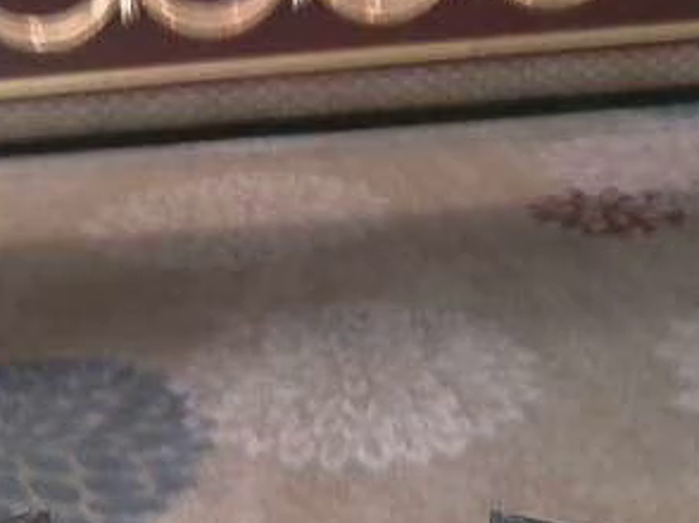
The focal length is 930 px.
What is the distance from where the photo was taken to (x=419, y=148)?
1.69 metres

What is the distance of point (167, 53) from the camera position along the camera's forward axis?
61.3cm

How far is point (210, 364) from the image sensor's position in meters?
0.91

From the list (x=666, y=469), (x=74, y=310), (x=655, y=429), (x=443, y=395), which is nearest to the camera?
(x=666, y=469)

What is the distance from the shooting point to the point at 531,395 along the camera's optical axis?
32.91 inches

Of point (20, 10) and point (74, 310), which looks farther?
point (74, 310)

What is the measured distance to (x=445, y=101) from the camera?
1833mm

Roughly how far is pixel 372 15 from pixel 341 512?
1.140ft

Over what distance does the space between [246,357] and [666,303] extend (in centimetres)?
44.2

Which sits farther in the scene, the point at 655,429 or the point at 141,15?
the point at 655,429

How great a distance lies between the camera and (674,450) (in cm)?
74.8

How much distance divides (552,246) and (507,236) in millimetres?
62

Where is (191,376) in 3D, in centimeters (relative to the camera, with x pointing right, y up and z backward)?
(-15.3, -11.2, -88.9)

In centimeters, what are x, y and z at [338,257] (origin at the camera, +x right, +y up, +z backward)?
(-1.6, 0.4, -118.3)

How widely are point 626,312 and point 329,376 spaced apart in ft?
1.07

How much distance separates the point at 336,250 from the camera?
3.979 feet

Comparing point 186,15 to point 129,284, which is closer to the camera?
point 186,15

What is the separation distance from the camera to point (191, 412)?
82.2cm

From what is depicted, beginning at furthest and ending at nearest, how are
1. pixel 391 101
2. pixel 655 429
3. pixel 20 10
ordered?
1. pixel 391 101
2. pixel 655 429
3. pixel 20 10

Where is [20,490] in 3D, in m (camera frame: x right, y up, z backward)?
(-0.262, -0.183, -0.708)

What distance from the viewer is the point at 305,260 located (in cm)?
117.9

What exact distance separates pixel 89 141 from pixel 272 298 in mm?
892

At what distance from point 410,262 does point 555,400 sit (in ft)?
1.19
